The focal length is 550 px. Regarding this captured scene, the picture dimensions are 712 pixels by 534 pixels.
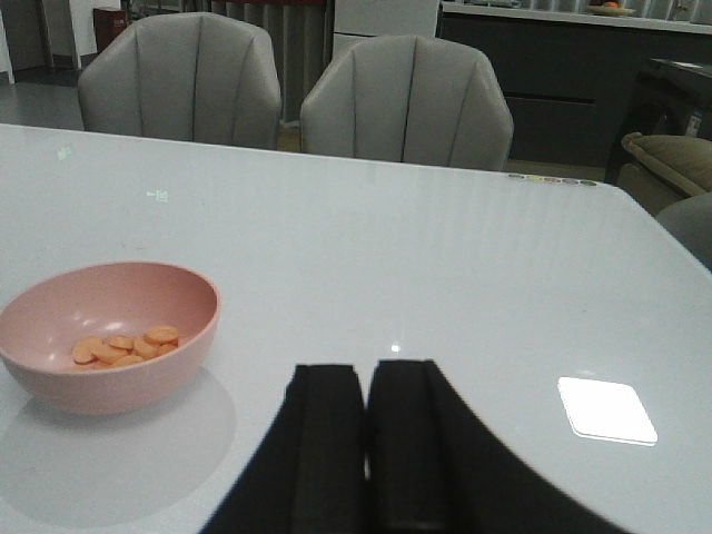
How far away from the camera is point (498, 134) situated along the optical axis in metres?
1.186

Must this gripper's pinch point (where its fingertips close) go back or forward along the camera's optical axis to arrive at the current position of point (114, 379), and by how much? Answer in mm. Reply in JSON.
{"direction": "forward", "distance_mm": 185}

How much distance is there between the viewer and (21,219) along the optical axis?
1.984ft

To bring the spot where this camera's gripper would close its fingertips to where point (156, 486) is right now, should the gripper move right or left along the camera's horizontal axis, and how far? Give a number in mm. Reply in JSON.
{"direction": "left", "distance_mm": 112}

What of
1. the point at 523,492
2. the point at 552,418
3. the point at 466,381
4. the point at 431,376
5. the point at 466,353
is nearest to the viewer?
the point at 523,492

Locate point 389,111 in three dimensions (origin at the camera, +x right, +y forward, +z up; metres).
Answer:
(0.088, 1.302, 0.339)

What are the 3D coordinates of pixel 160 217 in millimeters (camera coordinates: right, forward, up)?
(-222, 635, 43)

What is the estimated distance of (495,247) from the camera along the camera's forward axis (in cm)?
63.2

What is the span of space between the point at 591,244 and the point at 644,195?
0.952 meters

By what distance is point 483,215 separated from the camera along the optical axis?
28.32 inches

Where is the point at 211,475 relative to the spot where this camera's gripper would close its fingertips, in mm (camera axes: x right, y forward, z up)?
(-84, 199, -95)

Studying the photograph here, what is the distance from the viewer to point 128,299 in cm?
41.4

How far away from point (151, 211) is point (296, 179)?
0.717 feet

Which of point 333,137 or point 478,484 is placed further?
point 333,137

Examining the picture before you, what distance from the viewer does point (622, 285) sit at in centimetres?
57.1

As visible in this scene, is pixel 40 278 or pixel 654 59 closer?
pixel 40 278

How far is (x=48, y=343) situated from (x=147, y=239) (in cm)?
22.1

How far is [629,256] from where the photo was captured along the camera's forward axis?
0.638 m

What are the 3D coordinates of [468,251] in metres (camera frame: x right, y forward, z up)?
(0.130, 0.614, 0.003)

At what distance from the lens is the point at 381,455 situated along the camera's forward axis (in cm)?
8.3

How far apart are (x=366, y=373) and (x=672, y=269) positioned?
0.410 metres

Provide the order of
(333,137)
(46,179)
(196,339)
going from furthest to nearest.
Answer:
(333,137) → (46,179) → (196,339)

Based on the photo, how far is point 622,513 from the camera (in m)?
0.315

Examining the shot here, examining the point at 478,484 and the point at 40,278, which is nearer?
the point at 478,484

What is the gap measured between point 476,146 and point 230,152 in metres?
0.588

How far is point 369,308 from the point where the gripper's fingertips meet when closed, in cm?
37.6

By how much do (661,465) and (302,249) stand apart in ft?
1.220
